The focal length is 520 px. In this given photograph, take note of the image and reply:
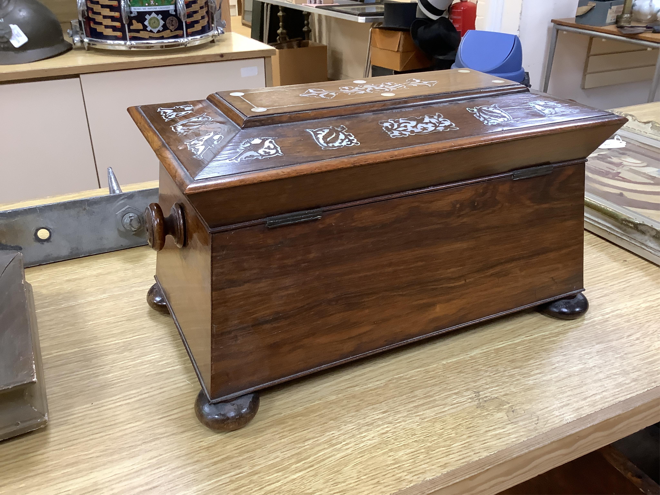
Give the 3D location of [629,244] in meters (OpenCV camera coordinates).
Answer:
(0.50, -0.01, 0.88)

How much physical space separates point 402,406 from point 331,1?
2.94m

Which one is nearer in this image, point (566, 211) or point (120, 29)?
point (566, 211)

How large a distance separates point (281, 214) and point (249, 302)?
0.32 ft

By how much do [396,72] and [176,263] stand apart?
84.6 inches

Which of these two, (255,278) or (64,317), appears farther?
(64,317)

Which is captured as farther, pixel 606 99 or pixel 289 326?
pixel 606 99

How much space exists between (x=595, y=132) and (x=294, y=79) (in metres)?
3.21

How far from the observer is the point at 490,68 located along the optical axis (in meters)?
1.47

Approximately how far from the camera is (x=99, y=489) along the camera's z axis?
491 millimetres

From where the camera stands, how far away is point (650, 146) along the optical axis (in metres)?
1.12

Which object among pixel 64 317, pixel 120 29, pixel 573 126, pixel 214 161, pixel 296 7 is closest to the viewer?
pixel 214 161

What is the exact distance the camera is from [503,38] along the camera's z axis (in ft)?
4.95

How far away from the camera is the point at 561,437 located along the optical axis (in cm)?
55

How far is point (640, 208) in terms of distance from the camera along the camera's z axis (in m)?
0.91

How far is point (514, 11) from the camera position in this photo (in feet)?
8.57

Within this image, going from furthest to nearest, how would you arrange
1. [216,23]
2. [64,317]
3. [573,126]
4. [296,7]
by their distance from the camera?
[296,7] > [216,23] > [64,317] > [573,126]

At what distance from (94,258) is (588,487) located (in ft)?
3.06

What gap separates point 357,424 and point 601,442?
0.91 feet

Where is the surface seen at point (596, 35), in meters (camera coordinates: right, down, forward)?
(1.27, -1.01, 2.49)

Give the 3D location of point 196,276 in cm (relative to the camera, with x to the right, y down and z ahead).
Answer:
(-14, 3, 56)

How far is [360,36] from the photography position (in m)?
3.46

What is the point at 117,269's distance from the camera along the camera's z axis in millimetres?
830
